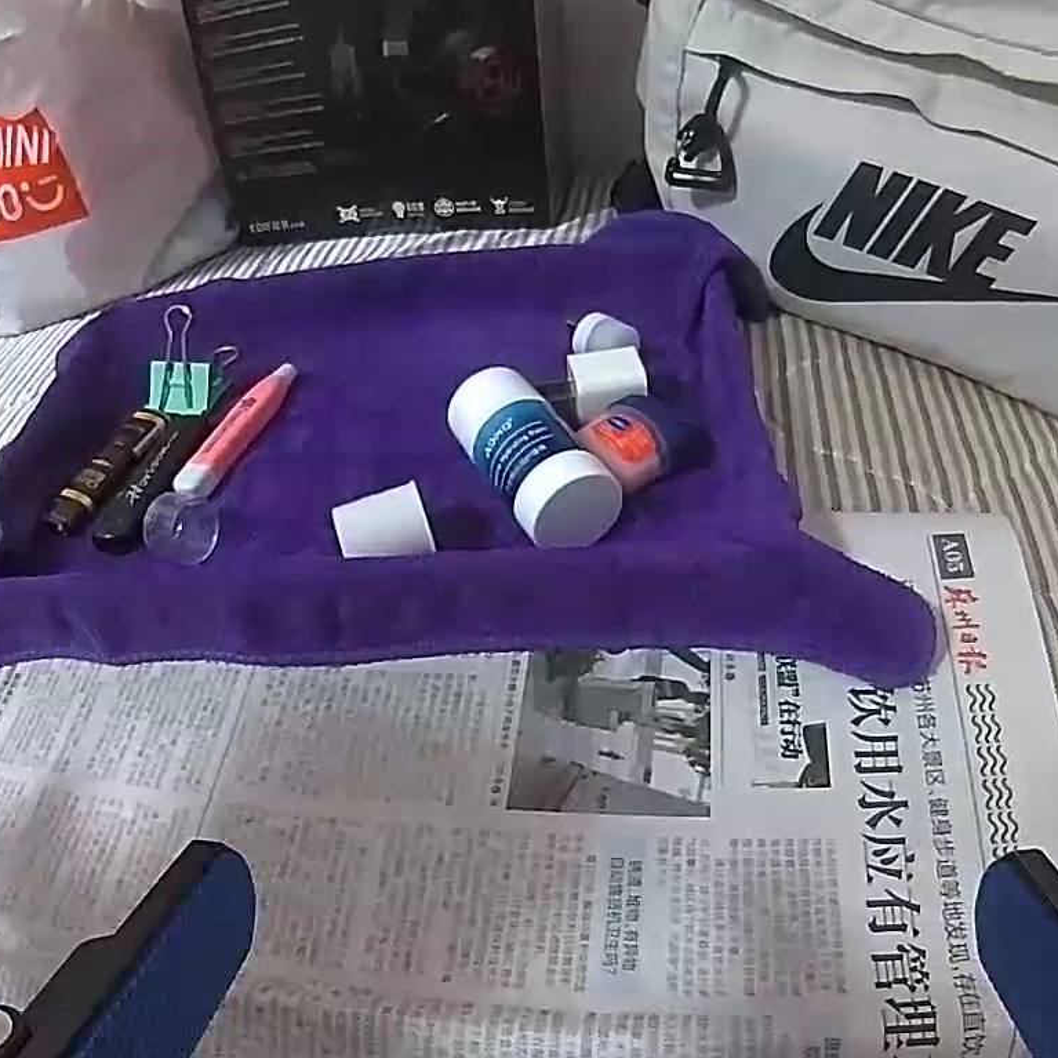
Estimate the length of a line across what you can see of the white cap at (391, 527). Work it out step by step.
Actual size ≈ 3.2 cm
Endpoints: (339, 543), (428, 516)
Size in pixels = √((428 − 339)² + (543 − 516)²) = 93 px
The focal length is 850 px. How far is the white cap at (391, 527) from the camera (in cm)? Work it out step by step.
Depth = focal length × actual size ÷ size in pixels = 850 × 3.2 ÷ 93 = 29.2 cm
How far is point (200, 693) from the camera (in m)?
0.275
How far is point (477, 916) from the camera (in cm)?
22.3
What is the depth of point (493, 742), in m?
0.261
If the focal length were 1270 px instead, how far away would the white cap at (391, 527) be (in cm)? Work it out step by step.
Depth = focal length × actual size ÷ size in pixels = 1270 × 3.2 ÷ 93 = 43.7 cm
